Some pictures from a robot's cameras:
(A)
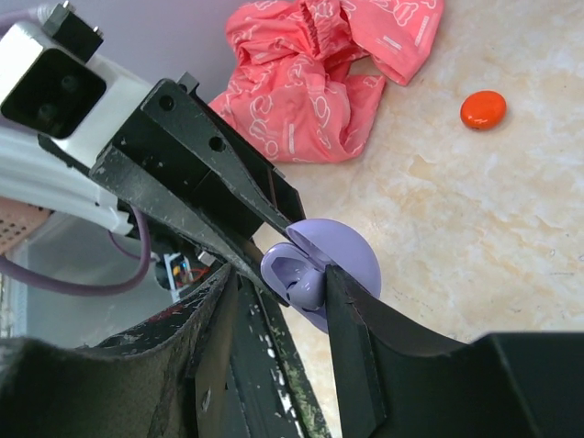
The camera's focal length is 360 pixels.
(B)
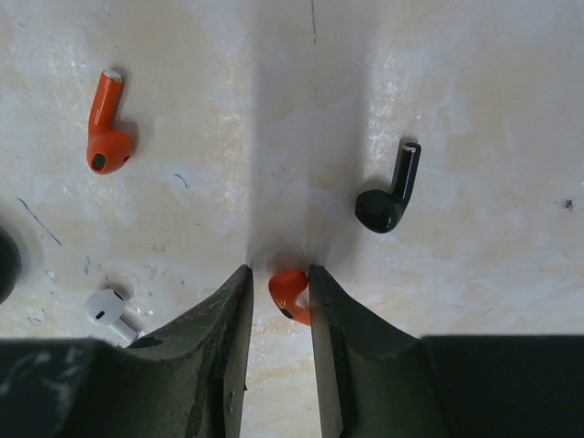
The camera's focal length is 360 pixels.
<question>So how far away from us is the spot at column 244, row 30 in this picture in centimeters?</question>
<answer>10.6 cm</answer>
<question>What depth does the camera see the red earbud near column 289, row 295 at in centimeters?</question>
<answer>14.6 cm</answer>
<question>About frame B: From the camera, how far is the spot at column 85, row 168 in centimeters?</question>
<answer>13.2 cm</answer>
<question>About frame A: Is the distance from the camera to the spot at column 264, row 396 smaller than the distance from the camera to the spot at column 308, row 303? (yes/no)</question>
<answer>no</answer>
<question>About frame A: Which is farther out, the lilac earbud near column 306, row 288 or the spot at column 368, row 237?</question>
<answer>the spot at column 368, row 237</answer>
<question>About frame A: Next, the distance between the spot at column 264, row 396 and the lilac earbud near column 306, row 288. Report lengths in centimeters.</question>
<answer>34.0 cm</answer>
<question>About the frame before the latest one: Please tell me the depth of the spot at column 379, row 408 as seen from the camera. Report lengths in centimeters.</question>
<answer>6.6 cm</answer>
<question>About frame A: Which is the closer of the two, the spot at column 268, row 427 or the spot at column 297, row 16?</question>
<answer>the spot at column 268, row 427</answer>
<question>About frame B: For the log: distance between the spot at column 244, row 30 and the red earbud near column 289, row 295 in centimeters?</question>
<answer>9.6 cm</answer>
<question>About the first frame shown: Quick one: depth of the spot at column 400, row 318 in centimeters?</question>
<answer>9.0 cm</answer>
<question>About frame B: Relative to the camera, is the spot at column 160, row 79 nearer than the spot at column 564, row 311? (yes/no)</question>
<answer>yes</answer>
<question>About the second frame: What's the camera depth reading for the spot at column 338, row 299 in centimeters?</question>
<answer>10.3 cm</answer>
